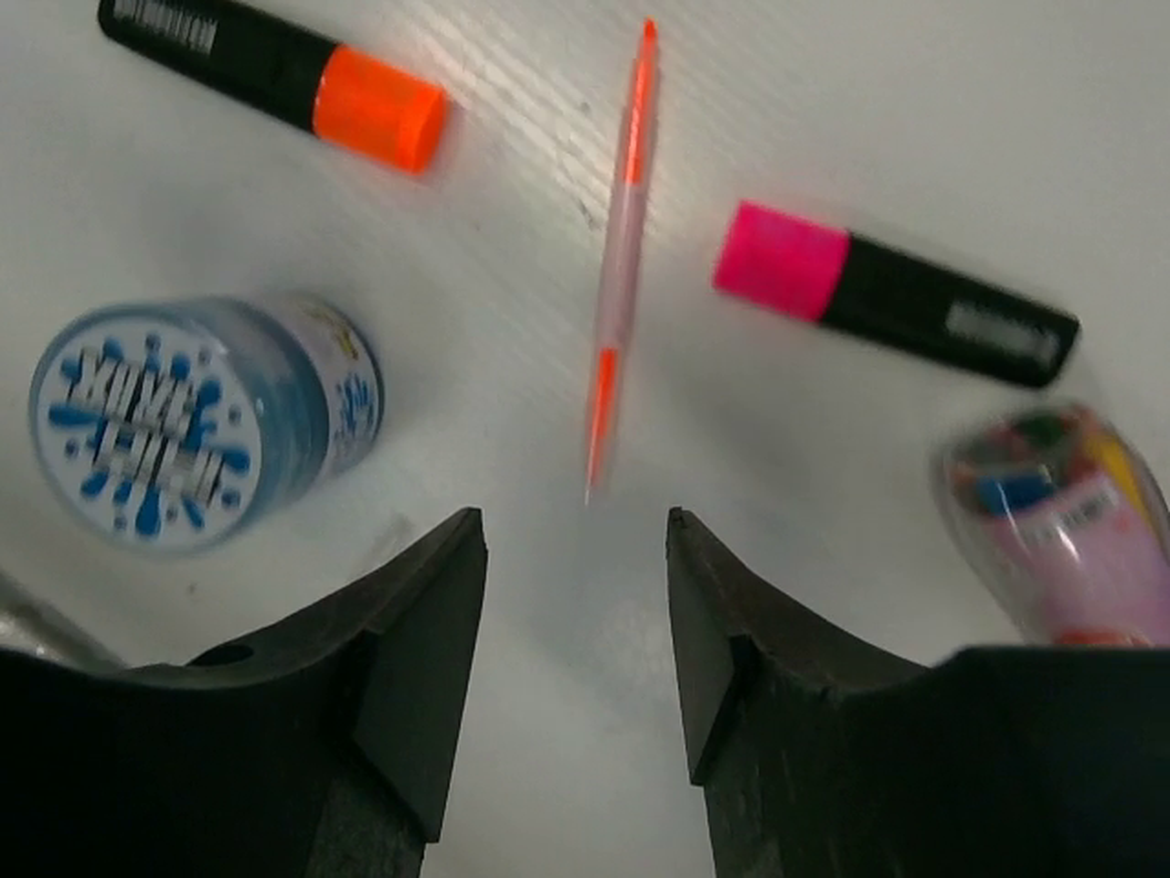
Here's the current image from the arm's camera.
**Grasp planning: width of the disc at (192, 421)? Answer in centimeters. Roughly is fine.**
About 6 cm.

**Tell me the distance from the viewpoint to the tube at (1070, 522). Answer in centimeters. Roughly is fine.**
I'd estimate 18 cm.

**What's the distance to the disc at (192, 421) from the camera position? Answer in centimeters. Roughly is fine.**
17 cm, roughly.

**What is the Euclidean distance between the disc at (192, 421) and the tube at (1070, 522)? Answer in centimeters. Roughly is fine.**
Estimated: 22 cm.

